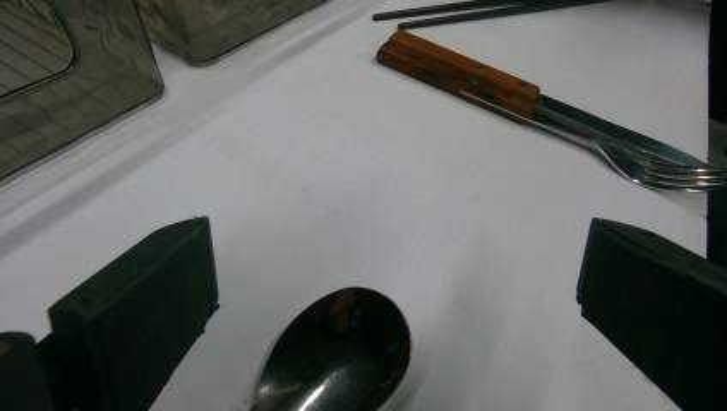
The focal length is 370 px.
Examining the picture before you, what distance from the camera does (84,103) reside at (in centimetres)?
16.1

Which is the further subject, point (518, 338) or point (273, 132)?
point (273, 132)

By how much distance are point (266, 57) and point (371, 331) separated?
0.182 meters

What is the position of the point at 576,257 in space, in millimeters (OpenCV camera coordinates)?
(92, 22, 159)

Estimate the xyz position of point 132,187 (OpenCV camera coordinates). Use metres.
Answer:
(-0.098, -0.008, 0.157)

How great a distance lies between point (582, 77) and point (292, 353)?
0.258 m

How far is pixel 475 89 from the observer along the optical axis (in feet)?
0.701

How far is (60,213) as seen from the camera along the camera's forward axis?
14.6 cm

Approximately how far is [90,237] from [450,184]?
0.152 m

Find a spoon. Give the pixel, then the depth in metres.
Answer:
[331,351], 0.111 metres

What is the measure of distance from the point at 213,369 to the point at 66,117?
126 mm

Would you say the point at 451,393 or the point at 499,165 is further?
the point at 499,165

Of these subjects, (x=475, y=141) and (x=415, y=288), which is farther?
(x=475, y=141)

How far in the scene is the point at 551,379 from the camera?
0.414 feet

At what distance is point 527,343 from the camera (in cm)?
13.3

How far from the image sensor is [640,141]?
20.3 centimetres

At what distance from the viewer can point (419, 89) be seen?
0.728ft

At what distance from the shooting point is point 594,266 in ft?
0.257
